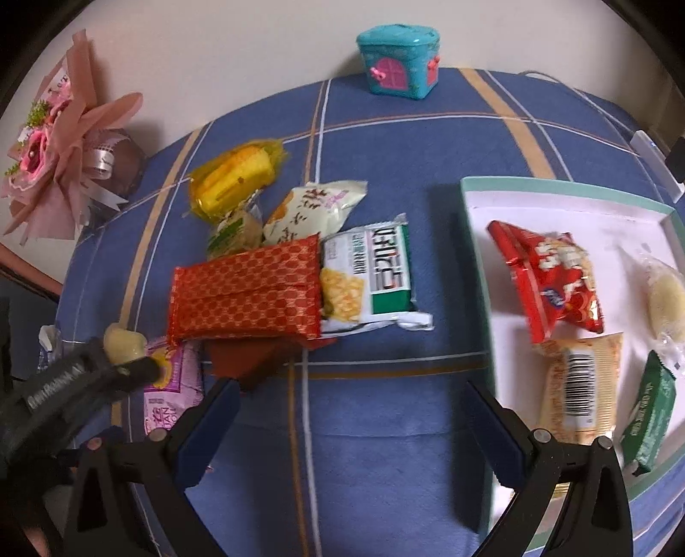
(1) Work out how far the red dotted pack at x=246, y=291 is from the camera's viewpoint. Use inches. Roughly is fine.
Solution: 6 inches.
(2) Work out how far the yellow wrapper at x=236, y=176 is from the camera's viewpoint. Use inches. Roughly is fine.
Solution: 7 inches.
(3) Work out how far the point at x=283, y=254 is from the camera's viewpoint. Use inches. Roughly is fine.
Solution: 6 inches.
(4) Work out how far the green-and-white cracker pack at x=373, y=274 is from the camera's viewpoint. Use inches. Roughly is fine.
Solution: 6 inches.
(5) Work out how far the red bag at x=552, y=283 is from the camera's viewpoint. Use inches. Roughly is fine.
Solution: 4 inches.
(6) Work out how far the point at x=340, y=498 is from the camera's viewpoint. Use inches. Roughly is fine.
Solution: 5 inches.
